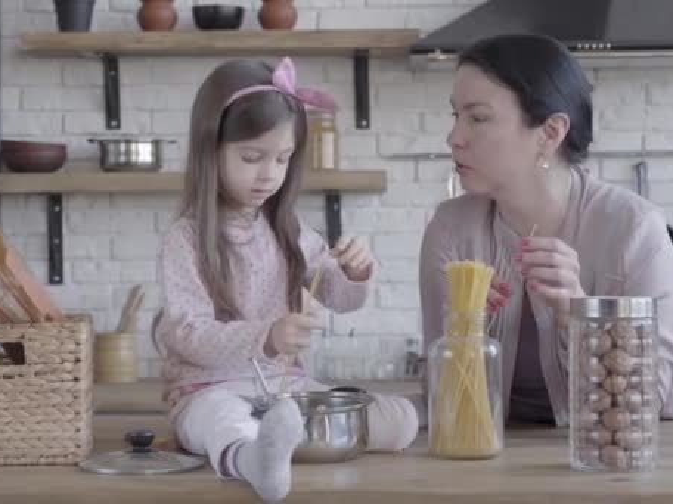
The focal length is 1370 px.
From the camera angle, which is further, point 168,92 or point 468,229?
point 168,92

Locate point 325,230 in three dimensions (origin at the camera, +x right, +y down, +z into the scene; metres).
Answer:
(-0.04, -0.07, 4.79)

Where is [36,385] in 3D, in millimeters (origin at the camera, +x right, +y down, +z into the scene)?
(-394, 175, 1791)

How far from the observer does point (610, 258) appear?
226cm

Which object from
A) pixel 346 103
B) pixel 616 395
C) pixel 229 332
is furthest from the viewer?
pixel 346 103

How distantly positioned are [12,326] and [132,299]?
9.35 ft

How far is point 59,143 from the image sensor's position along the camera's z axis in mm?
4771

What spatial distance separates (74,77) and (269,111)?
8.91 ft

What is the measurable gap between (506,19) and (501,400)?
272cm

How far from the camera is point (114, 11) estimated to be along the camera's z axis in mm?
4806

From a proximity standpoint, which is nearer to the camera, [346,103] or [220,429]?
[220,429]

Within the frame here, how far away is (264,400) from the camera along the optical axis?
1.86 metres

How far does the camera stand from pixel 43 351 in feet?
5.87

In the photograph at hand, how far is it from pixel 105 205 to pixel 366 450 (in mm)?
3111

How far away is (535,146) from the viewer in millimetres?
2349

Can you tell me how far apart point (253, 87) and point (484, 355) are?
690mm

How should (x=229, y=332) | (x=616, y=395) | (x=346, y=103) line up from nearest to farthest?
(x=616, y=395), (x=229, y=332), (x=346, y=103)

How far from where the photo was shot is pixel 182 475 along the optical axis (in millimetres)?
1721

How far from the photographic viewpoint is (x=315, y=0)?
4.77 metres

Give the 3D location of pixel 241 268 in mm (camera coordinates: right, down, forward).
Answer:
(-161, 29, 2314)

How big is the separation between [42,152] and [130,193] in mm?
382

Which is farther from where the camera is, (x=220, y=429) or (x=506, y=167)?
(x=506, y=167)

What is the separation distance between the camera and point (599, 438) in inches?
68.1
